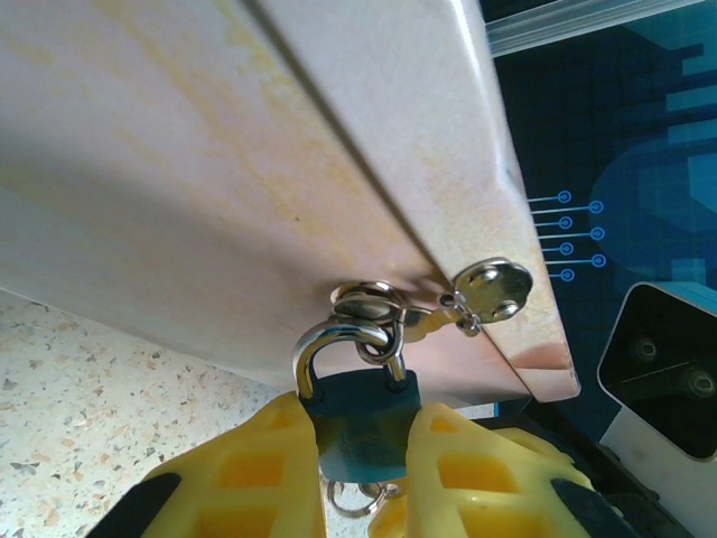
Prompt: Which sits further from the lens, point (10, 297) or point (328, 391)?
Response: point (10, 297)

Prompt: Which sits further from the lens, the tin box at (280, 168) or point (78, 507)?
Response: point (78, 507)

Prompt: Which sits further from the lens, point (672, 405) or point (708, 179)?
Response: point (708, 179)

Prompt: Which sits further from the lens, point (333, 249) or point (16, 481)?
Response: point (16, 481)

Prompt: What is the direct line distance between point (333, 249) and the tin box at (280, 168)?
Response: 1.9 centimetres

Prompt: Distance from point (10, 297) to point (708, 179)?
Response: 68.1 centimetres

